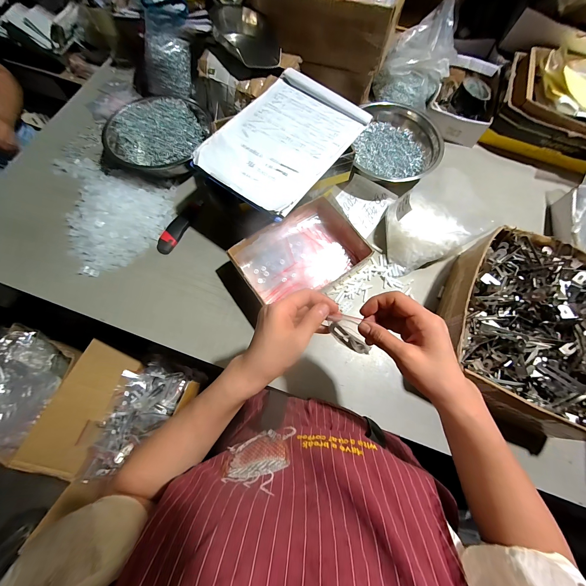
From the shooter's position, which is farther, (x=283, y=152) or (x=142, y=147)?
(x=142, y=147)

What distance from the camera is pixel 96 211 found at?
581mm

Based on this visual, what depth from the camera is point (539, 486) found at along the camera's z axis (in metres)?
0.469

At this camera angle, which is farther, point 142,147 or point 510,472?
point 142,147

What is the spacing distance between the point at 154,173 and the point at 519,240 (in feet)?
2.625

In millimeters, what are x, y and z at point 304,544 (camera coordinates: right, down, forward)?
(8, 183, 188)

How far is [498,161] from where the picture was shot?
2.278ft

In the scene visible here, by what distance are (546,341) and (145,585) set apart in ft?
1.973

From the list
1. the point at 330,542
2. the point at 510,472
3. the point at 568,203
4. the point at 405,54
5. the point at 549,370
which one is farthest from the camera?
the point at 405,54

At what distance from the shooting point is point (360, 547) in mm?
195

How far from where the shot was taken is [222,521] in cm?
20.1

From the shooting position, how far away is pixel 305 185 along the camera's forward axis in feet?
1.520

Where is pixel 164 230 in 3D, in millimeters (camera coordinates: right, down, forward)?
(-296, -145, 597)

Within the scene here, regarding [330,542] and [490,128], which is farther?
[490,128]

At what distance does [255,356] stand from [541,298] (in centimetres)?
46.5

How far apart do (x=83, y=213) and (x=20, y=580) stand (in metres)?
0.624

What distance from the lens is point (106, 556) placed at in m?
0.211

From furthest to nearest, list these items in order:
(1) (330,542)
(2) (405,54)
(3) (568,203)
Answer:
(2) (405,54)
(3) (568,203)
(1) (330,542)

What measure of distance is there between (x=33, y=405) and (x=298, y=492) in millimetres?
891

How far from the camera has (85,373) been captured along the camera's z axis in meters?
0.637

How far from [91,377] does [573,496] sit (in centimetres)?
104.2

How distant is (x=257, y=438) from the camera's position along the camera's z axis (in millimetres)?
309

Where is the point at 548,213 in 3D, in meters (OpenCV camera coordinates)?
(0.642, -0.201, 0.649)
